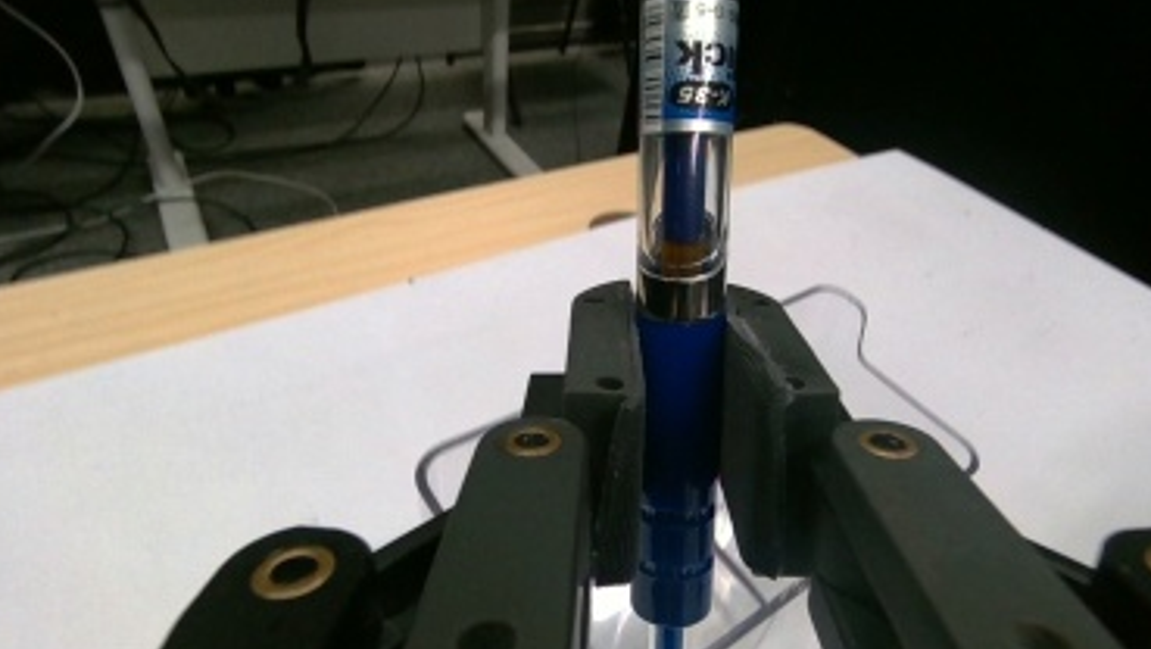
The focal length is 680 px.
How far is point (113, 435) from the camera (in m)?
0.244
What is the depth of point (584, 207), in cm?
43.5
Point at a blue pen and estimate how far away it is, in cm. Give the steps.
Location: (675, 45)
Opposite edges: (638, 319), (725, 322)
Span in pixels = √((725 - 638)² + (322 - 319)²) = 87 px
Real span ≈ 1.3 cm
Distance from the camera = focal length · real span / span in pixels = 680 · 1.3 / 87 = 10.2 cm
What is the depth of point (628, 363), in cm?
8.8
